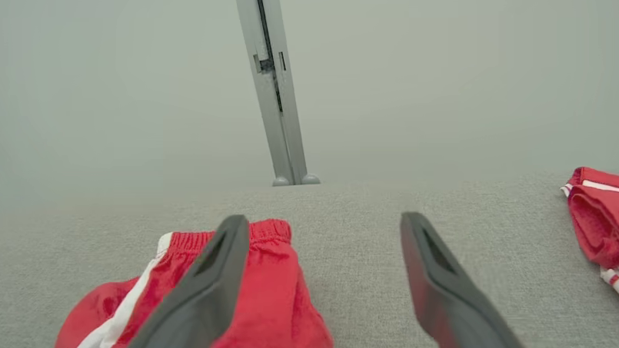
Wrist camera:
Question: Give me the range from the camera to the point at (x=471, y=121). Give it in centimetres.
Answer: roughly 74.2 cm

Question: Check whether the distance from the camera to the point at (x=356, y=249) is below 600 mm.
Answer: yes

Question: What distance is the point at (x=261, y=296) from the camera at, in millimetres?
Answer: roughly 200 mm

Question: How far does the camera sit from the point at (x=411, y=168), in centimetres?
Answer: roughly 80.1 cm

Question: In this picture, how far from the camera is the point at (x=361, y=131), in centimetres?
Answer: roughly 78.6 cm

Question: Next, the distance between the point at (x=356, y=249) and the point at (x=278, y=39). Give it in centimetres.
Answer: roughly 52.3 cm

